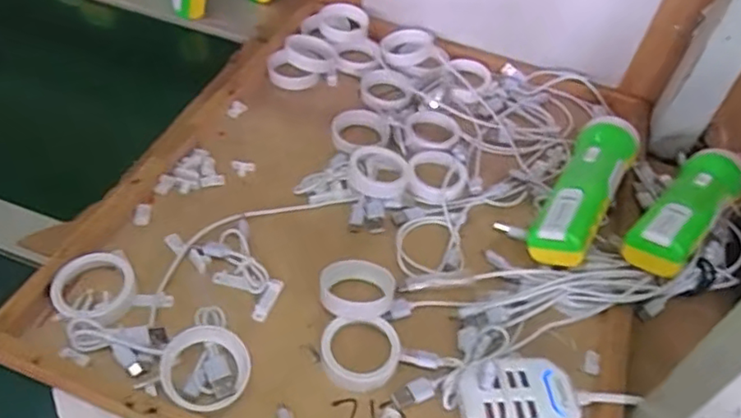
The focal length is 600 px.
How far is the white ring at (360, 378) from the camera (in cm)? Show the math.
Opposite edges: (320, 350), (401, 350)
Real size: about 5.5 cm
Apparent size = 401 - 320 = 81 px
Distance from the camera = focal length * real size / apparent size = 600 * 5.5 / 81 = 40.7 cm
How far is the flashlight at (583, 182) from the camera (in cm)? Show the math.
Opposite edges: (621, 118), (546, 265)
Real size: about 13.8 cm
Apparent size = sqrt((621 - 546)^2 + (265 - 118)^2) = 165 px
Distance from the camera = focal length * real size / apparent size = 600 * 13.8 / 165 = 50.2 cm
